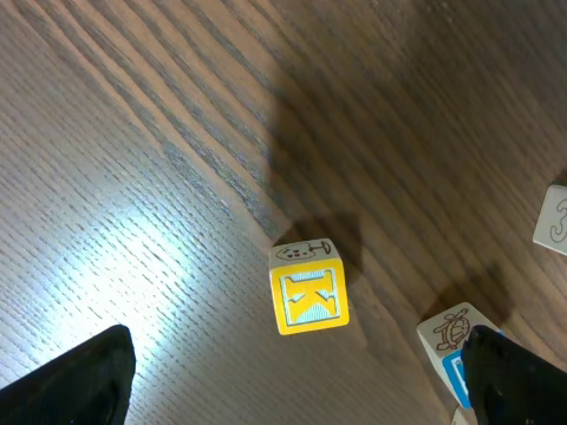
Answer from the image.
1. To tow the white cube at (443, 331) closer to the centre of the photo, which side of it should the rope be tied to, right or left?
left
2. For someone standing across from the camera and looking straight back at it, is the white cube at (443, 331) to the left or right of the wooden cube at (307, 276)?
left
